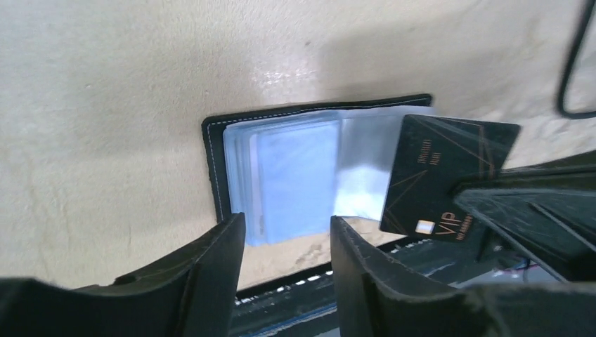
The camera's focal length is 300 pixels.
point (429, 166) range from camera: 17 centimetres.
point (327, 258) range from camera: 29 centimetres.
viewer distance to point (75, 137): 15 centimetres.
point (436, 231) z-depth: 18 centimetres.
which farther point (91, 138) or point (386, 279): Point (91, 138).
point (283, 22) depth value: 16 centimetres.
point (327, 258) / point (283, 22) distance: 21 centimetres.
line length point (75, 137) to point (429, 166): 19 centimetres.
